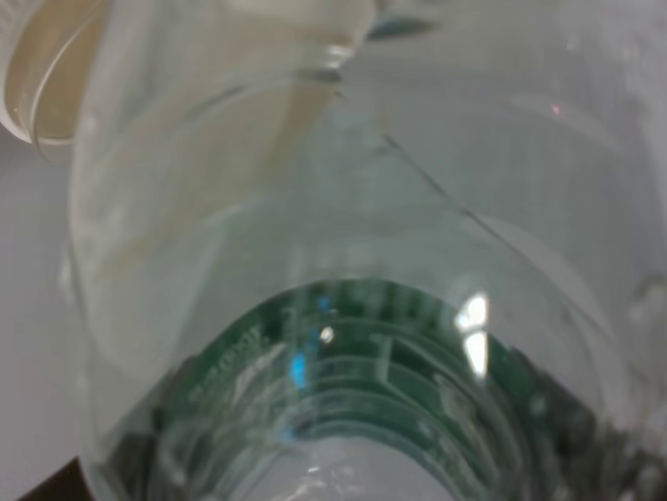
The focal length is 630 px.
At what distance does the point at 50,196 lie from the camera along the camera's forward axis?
1.319 feet

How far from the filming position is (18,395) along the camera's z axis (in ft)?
1.177

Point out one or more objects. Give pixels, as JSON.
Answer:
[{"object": "bottle", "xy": [334, 260]}]

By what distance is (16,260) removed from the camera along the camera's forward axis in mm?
388

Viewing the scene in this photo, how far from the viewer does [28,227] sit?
0.394 meters

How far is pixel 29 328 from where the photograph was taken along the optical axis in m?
0.375

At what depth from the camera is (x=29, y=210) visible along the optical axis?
1.303 feet

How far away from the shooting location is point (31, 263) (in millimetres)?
388
